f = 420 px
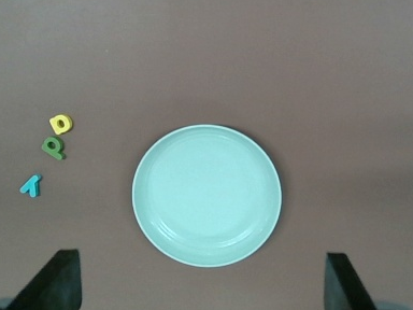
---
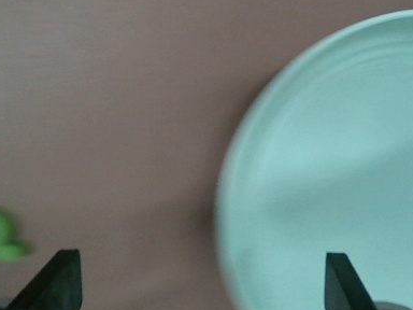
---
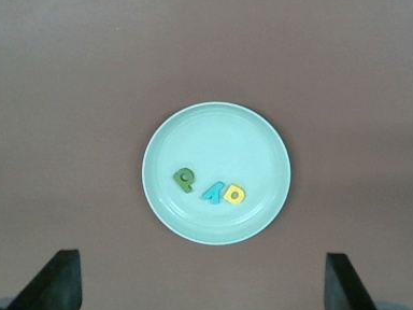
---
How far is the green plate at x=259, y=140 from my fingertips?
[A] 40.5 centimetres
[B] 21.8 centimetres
[A]
